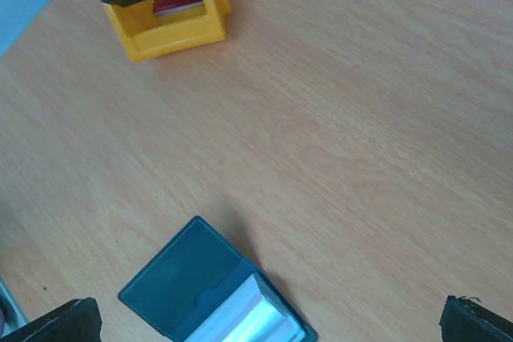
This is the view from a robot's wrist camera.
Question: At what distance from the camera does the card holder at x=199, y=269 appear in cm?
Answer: 33.4 cm.

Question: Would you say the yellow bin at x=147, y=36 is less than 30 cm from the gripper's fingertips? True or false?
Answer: False.

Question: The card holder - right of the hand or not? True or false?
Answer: False.

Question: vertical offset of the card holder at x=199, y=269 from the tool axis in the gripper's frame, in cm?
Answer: 14.0 cm down.

